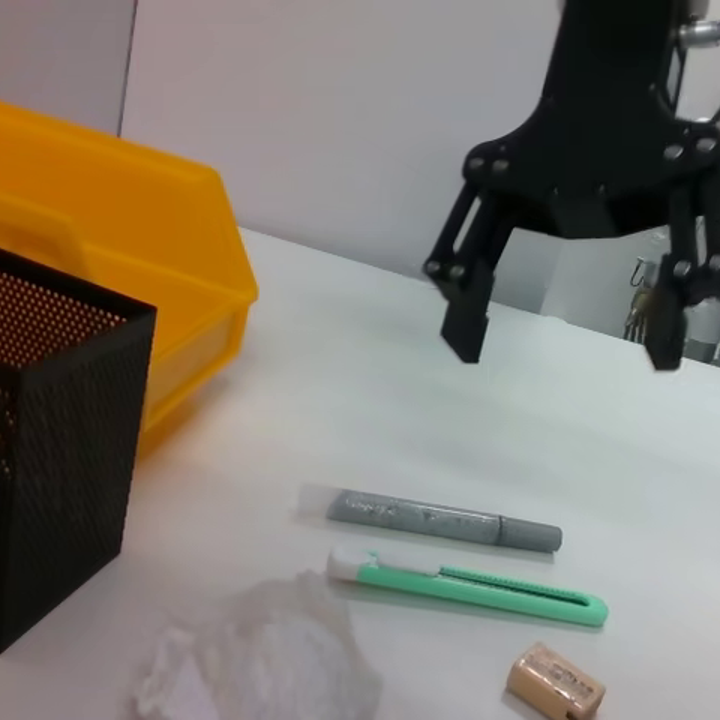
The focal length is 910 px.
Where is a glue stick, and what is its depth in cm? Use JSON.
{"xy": [444, 521], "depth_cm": 43.8}
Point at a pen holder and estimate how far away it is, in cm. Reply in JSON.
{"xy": [47, 450], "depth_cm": 29.4}
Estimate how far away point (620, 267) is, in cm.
248.9
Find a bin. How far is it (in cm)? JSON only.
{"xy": [107, 240], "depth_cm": 50.2}
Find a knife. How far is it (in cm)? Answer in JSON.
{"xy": [474, 587], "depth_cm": 39.7}
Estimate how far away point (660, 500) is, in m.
0.540
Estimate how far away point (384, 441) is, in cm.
51.7
